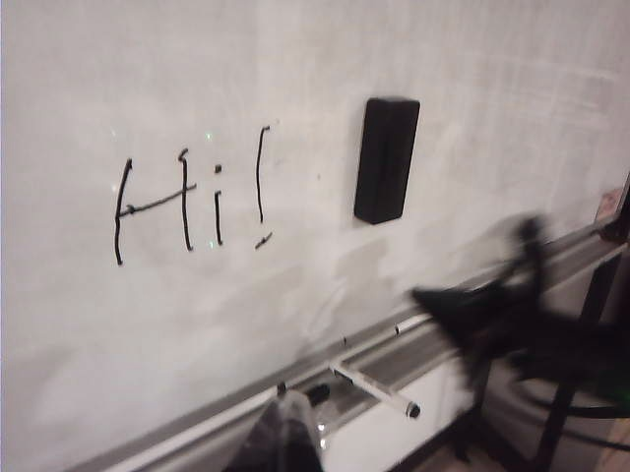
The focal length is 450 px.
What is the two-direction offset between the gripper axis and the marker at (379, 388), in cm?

Right 6.9 cm; down 31.0 cm

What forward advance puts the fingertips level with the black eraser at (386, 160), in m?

About 0.347 m

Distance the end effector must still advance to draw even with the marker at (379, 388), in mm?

About 290 mm

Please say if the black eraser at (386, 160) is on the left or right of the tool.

Right

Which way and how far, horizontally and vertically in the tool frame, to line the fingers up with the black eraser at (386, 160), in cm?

Right 6.6 cm; down 6.4 cm

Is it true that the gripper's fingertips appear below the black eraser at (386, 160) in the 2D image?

Yes

